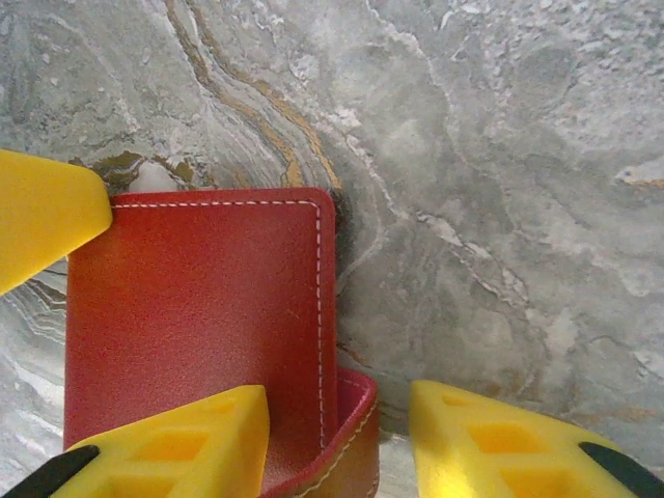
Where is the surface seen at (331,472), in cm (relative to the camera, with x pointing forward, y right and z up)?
(7.4, 0.0, -4.1)

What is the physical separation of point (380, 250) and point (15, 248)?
0.08 metres

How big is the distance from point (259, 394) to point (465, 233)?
5.6 centimetres

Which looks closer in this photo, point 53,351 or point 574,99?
point 574,99

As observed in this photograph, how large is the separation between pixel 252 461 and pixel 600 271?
7.9 cm

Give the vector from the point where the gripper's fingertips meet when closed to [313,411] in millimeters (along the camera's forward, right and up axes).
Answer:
(-2, -5, -1)

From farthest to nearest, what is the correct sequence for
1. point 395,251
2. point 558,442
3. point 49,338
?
point 49,338 → point 395,251 → point 558,442

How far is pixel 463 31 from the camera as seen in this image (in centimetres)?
8.2

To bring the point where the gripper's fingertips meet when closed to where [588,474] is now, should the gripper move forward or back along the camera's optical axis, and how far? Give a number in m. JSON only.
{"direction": "back", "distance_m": 0.038}

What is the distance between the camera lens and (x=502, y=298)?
8.6 centimetres

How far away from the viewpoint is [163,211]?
0.325 feet

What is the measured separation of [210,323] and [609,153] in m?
0.09

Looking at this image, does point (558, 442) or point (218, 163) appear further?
point (218, 163)

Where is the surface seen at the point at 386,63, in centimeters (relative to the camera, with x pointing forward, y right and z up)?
(8.8, 1.2, 4.0)

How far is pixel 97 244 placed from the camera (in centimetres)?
10.6

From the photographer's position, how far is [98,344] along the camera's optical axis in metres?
0.11

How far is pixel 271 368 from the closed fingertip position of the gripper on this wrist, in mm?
17

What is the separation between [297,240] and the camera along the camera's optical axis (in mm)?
89

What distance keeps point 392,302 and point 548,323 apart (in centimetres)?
3.3

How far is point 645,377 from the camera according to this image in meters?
0.08

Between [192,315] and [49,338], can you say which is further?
[49,338]

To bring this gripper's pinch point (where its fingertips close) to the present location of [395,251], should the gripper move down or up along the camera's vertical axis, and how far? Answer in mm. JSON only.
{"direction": "up", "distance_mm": 35}

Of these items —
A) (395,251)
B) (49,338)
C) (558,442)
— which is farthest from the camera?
(49,338)

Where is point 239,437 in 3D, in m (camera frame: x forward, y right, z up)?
(0.072, -0.017, -0.033)

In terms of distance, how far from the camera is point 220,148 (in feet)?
0.34

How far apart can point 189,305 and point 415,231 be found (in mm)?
57

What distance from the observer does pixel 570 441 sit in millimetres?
64
